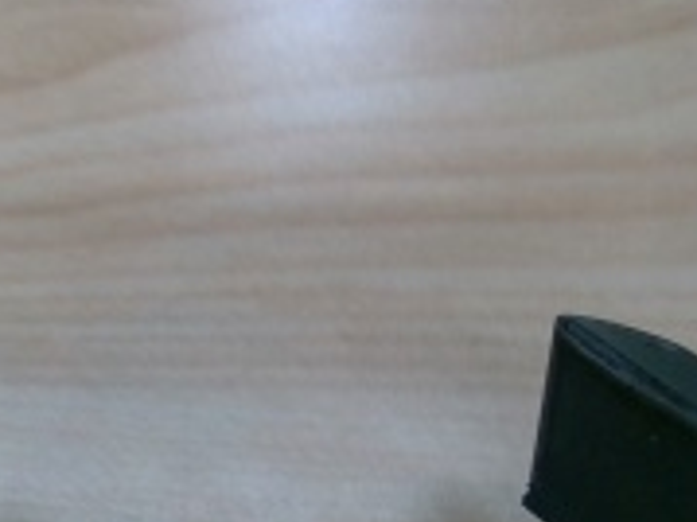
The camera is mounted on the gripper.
the spot at pixel <227, 161> depth estimate (centimetres): 15
spatial distance the spot at pixel <636, 60> to the spot at pixel <523, 122> (centimetres): 3
range to the spot at pixel <636, 60> (centimetres): 17
distance camera to the spot at pixel <523, 122> (centimetres): 16
sensor-to-spot at pixel <91, 364> distance (centimetres): 12
